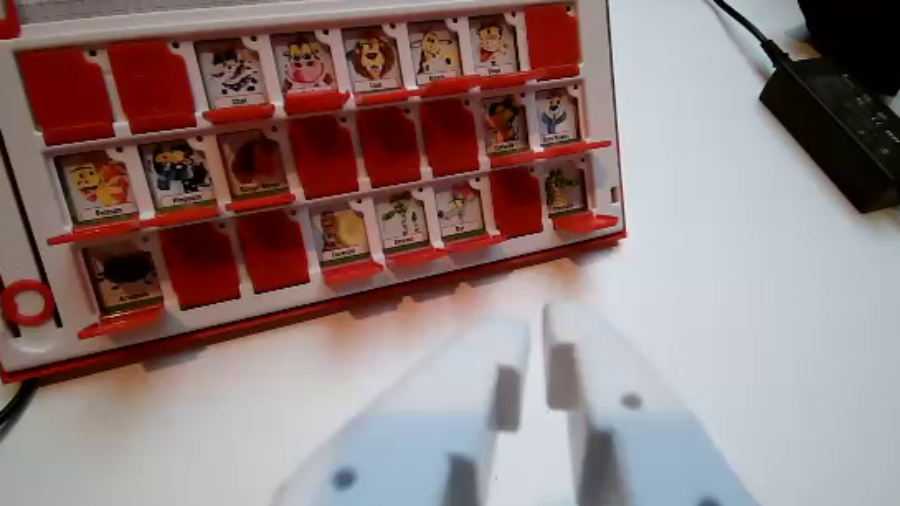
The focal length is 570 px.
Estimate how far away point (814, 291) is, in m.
0.34
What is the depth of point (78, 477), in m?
0.24
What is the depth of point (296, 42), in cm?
26.2
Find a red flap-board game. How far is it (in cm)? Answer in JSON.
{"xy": [240, 108], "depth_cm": 25.2}
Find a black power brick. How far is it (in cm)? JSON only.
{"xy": [879, 162], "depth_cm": 36.4}
